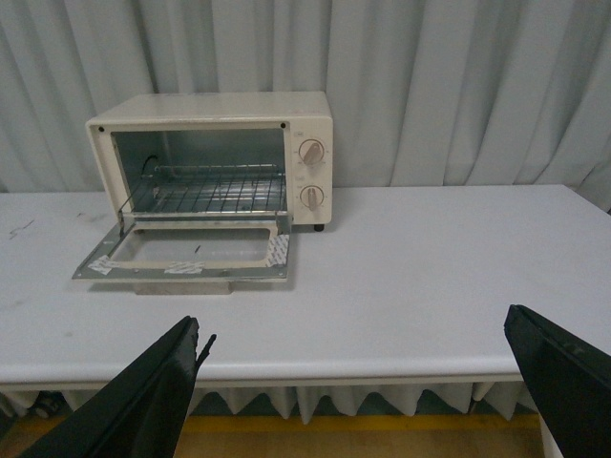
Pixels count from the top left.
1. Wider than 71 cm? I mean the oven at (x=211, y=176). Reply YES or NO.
NO
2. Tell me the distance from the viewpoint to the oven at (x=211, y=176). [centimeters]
74.8 cm
